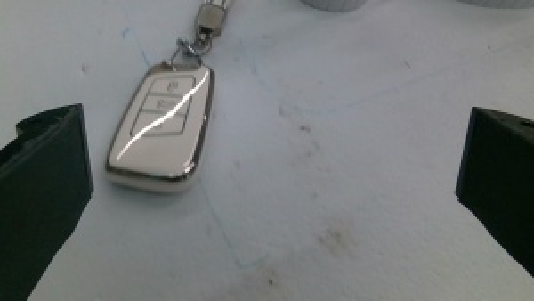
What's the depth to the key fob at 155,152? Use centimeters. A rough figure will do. It's 17 centimeters away.
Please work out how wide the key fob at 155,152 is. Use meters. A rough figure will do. Just about 0.04 meters.
